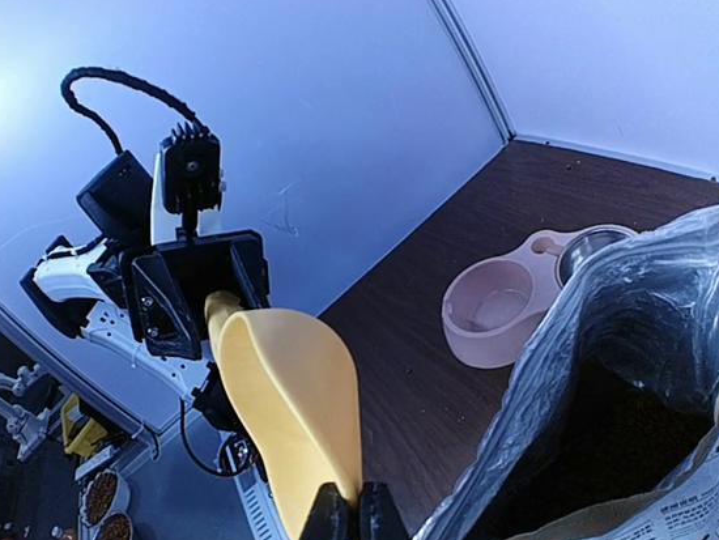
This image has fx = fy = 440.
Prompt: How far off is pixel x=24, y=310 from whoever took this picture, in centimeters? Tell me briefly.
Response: 62.7 cm or so.

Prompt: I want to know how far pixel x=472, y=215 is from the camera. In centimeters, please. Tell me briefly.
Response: Somewhere near 79.0 cm.

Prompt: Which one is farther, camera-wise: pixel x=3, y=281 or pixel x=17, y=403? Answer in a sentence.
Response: The more distant is pixel x=17, y=403.

